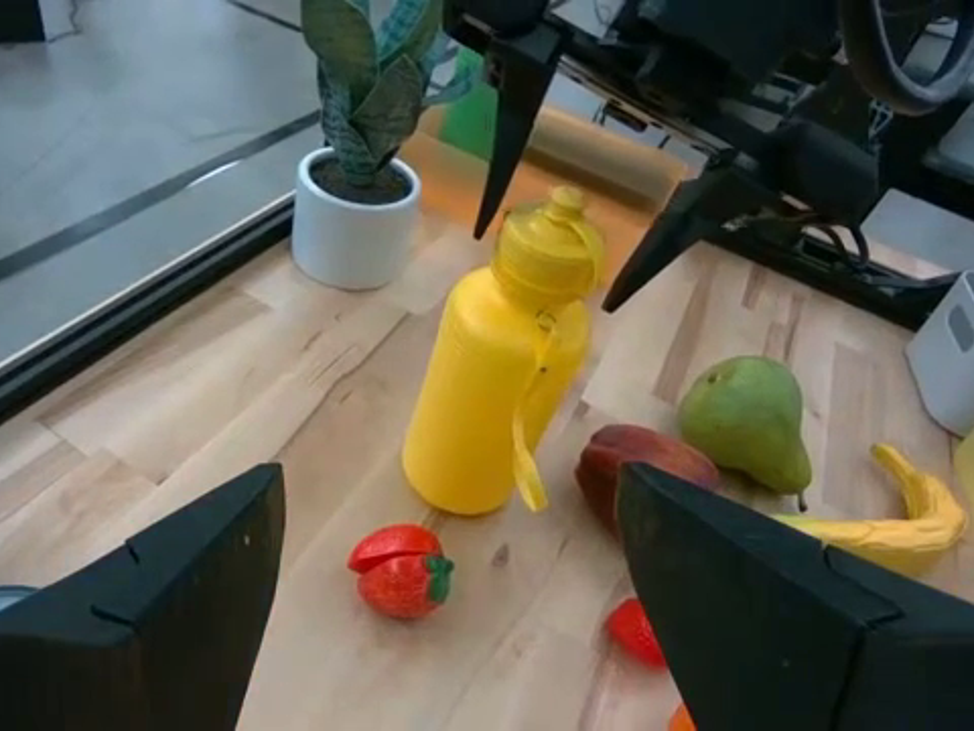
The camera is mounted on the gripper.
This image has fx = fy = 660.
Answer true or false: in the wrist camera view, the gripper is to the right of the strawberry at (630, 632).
false
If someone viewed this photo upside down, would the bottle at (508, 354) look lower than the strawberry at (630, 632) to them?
yes
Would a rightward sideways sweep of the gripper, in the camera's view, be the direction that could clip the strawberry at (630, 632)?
yes
